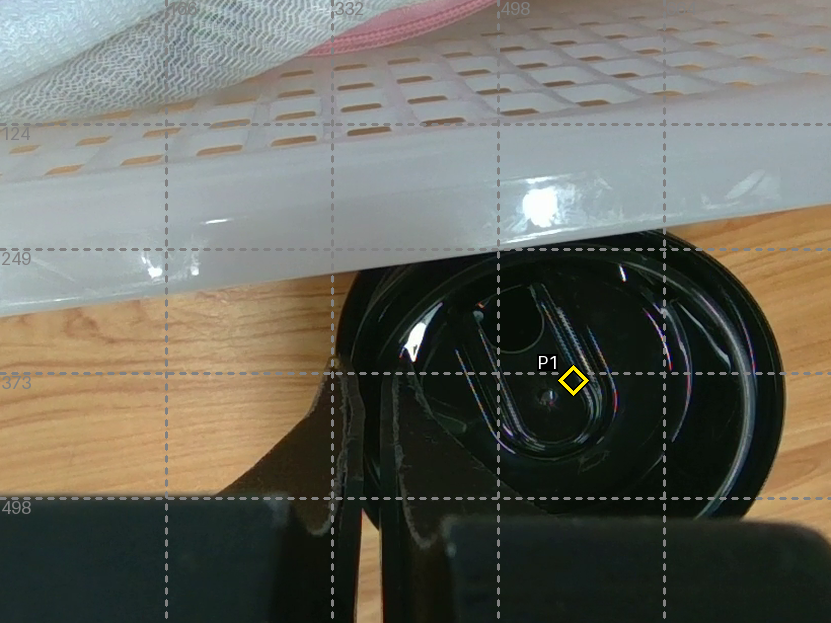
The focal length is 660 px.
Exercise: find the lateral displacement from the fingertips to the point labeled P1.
right by 1.7 in
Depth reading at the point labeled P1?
5.6 in
